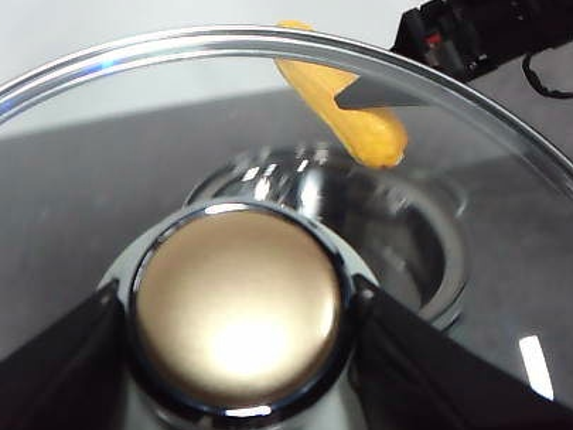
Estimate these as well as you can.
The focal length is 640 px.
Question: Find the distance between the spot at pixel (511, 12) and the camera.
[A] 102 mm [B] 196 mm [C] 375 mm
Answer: C

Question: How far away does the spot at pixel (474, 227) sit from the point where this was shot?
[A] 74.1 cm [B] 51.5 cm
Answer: A

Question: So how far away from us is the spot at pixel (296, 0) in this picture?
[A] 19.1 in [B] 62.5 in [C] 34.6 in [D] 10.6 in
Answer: C

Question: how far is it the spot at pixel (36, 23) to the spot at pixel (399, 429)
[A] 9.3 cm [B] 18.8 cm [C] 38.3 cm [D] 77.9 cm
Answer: D

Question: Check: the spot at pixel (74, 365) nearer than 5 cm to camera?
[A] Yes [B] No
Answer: B

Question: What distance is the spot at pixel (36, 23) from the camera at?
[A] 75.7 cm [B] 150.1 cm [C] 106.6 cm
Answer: A

